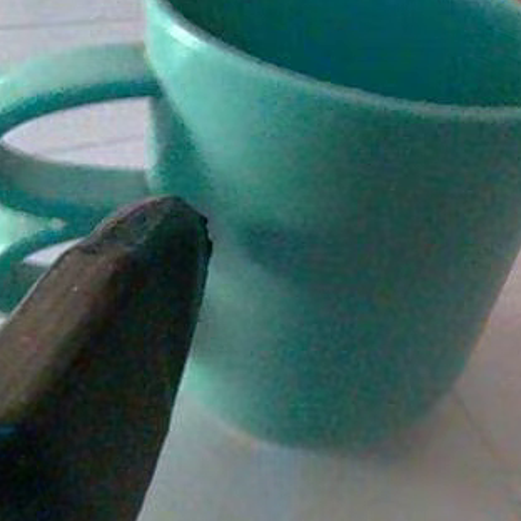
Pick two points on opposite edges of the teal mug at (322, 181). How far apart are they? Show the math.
Physical size ≈ 8.7 cm
Edges: (62, 52), (507, 273)
Apparent size = √((507 − 62)² + (273 − 52)²) = 497 px
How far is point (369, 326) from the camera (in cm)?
11.7
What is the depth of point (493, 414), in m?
0.164
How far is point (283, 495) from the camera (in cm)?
13.5
